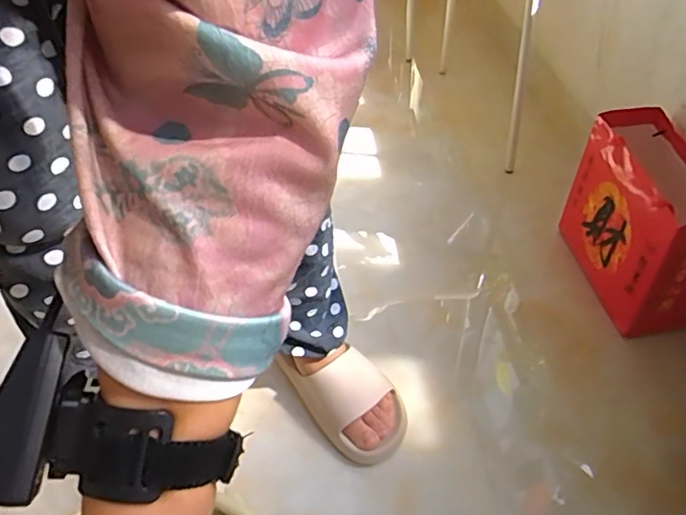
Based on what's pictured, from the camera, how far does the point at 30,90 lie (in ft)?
1.389

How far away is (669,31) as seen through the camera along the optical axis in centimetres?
86.5

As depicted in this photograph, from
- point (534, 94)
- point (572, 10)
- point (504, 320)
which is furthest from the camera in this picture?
point (504, 320)

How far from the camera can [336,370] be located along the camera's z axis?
74.3 cm

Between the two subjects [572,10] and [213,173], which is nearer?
[213,173]

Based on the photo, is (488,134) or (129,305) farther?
(488,134)

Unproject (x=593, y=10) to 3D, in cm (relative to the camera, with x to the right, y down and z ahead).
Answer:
(52.7, -52.0, 108.9)

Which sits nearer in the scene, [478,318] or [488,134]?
[488,134]

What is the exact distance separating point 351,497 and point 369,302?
0.336 metres

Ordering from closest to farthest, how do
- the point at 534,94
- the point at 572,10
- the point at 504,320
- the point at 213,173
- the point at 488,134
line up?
the point at 213,173, the point at 572,10, the point at 534,94, the point at 488,134, the point at 504,320

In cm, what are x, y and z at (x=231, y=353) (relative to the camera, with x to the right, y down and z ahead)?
(-4.3, 3.7, 21.0)

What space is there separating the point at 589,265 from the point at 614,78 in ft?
1.350

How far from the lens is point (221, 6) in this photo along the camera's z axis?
0.575ft

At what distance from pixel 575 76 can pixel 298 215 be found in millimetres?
1149

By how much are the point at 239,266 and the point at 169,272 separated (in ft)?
0.083

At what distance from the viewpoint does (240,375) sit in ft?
0.718

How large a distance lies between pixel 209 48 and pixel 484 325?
261.7 cm

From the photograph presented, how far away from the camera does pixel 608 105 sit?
41.18 inches

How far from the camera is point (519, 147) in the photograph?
1.132 meters

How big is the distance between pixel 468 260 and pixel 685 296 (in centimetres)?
119.1

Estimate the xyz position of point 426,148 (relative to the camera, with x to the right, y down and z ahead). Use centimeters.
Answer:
(27.6, -35.7, 173.6)

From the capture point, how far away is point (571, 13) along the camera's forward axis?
1.172 metres

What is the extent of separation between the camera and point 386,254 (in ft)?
3.212
